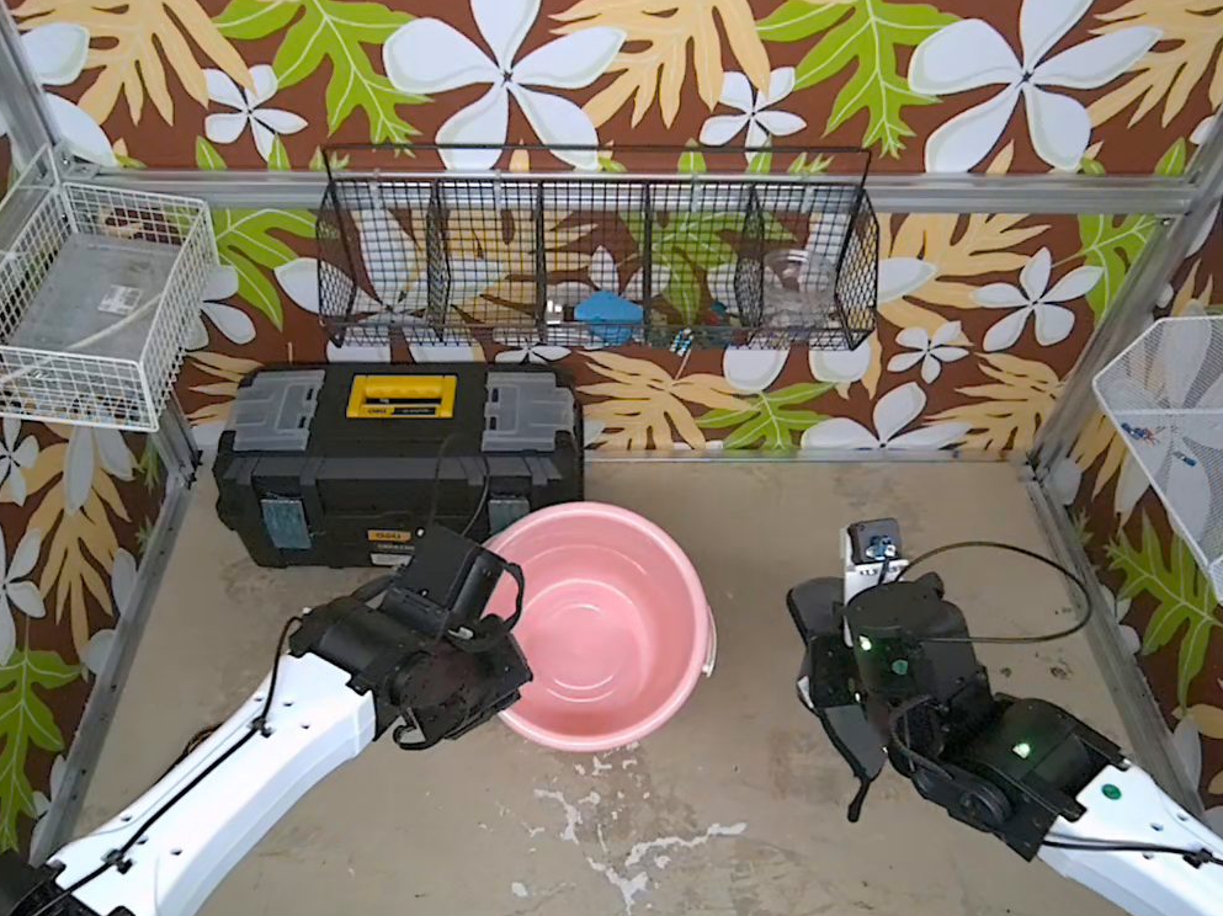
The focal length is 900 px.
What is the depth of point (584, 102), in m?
0.89
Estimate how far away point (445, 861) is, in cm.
89.7
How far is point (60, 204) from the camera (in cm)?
91.3
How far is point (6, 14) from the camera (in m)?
0.83
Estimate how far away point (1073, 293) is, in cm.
107.4
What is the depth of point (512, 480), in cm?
98.6
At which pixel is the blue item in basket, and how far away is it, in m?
(611, 317), 0.962 m
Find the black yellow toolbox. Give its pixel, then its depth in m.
(326, 466), 0.983 m
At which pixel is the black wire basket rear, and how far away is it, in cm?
(464, 241), 98.7 cm
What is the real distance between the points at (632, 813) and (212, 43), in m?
0.85
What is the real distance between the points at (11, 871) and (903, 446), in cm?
116.2
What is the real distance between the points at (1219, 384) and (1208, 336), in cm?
5.4
